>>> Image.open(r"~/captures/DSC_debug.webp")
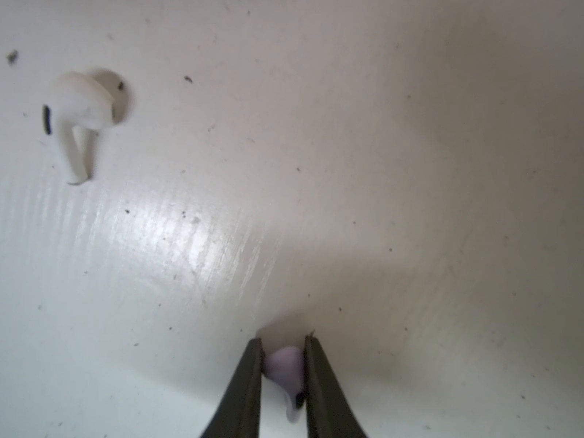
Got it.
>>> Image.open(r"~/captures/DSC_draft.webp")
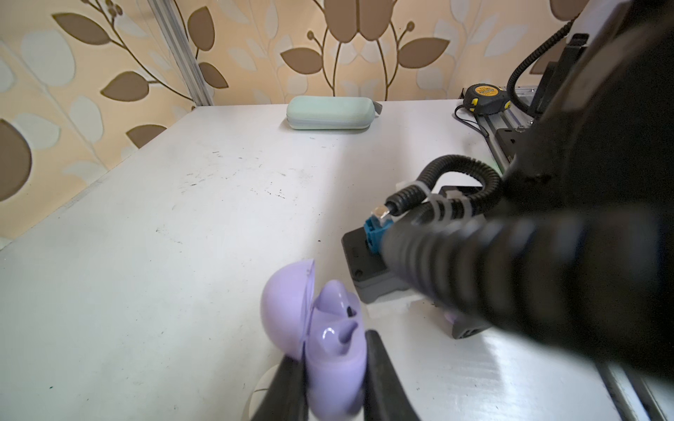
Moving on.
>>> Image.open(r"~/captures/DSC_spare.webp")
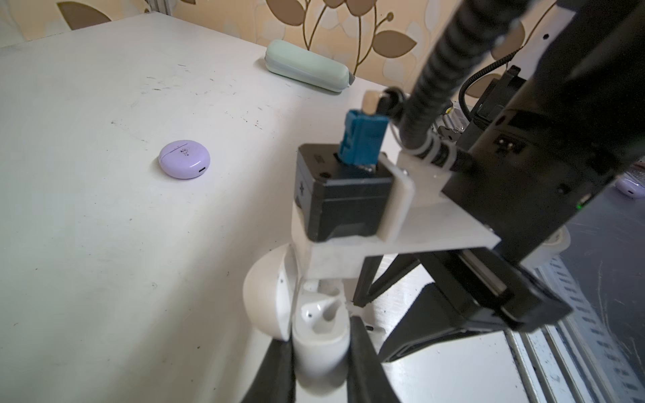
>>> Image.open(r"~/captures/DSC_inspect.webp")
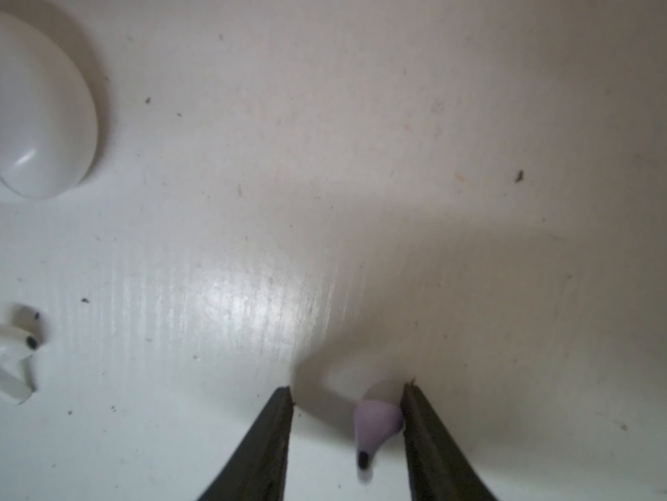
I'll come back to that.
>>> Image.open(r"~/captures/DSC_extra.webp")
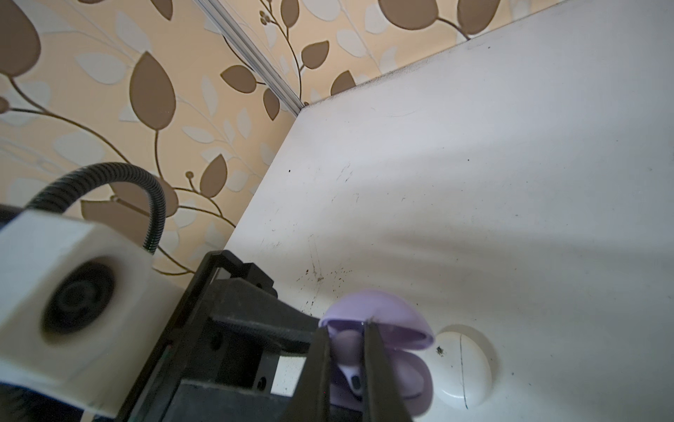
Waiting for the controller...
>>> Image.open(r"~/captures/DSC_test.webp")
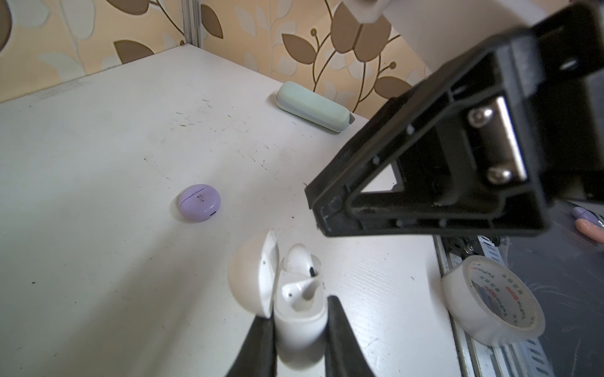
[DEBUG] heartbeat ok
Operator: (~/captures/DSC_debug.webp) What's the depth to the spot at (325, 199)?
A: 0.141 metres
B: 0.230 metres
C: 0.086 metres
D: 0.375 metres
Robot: C
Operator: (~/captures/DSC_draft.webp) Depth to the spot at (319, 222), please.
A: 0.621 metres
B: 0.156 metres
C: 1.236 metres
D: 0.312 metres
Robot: D
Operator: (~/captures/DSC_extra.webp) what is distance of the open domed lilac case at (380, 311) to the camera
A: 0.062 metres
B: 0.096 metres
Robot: B
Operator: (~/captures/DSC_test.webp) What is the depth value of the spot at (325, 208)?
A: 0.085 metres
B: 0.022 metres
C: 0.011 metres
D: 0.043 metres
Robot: A
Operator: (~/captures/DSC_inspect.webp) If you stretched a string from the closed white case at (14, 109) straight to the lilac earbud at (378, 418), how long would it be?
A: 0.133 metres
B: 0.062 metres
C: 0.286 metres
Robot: A
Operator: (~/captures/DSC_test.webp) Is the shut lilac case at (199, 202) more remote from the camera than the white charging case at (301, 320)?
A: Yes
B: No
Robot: A
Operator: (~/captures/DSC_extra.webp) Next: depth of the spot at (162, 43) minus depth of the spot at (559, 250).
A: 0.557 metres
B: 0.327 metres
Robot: B
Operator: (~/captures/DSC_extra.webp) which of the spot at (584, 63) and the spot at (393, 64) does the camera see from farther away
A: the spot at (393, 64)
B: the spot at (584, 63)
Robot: A
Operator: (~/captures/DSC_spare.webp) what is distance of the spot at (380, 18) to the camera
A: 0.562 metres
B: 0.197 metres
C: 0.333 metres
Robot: A
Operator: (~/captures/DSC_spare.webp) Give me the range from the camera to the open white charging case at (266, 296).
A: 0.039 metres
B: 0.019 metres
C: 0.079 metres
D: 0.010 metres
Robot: C
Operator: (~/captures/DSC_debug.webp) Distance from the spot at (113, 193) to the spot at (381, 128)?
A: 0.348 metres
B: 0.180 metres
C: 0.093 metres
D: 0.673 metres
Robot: C
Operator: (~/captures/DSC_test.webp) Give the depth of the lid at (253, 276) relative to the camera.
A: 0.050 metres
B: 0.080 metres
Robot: B
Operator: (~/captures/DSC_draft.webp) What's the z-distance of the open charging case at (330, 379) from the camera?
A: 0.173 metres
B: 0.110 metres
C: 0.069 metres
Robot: C
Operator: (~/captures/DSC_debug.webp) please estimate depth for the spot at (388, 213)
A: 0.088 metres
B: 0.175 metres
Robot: A
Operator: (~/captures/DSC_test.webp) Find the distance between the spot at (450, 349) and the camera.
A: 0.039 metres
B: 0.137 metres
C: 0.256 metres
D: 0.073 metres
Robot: C
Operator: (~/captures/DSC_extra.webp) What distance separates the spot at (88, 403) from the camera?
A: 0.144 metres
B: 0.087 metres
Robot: B
